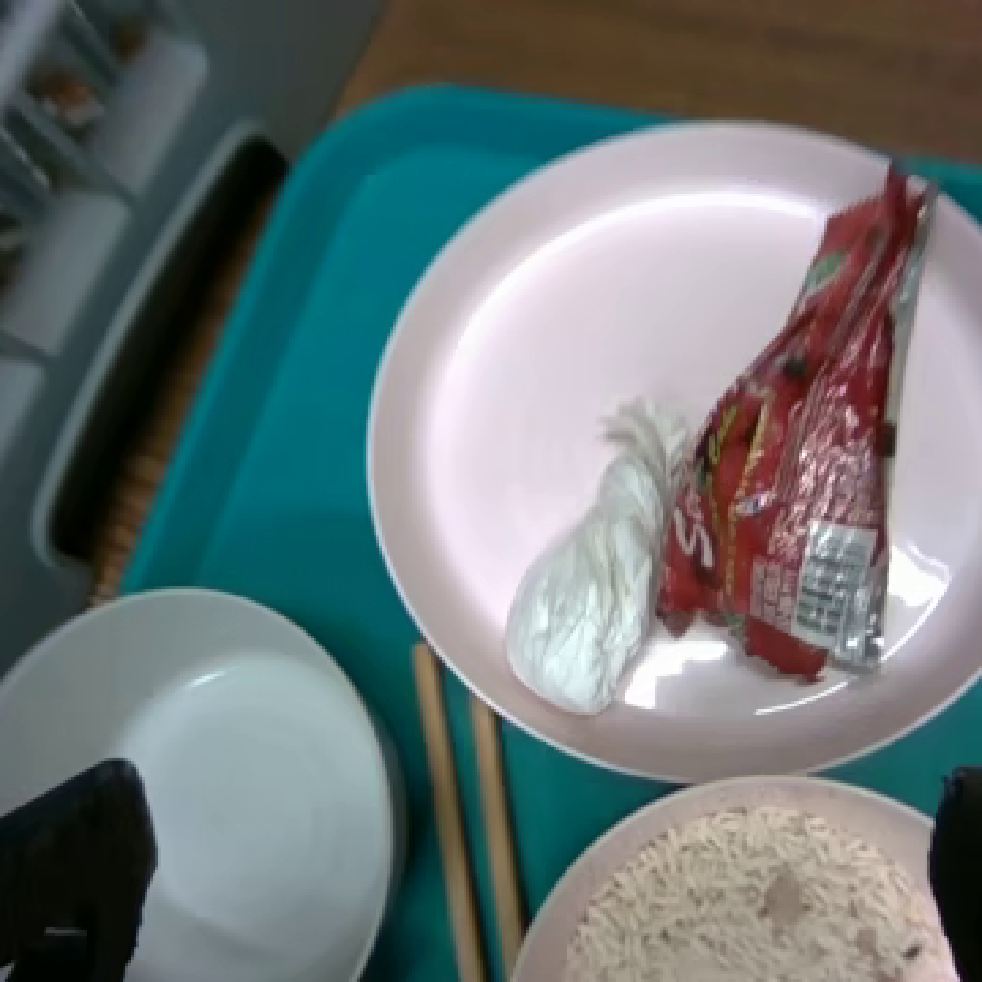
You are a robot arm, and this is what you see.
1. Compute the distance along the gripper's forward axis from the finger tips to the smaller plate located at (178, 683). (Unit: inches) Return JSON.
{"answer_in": 5.5}
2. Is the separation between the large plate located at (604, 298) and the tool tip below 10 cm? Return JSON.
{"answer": false}
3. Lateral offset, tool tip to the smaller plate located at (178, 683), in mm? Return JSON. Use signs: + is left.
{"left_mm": 107}
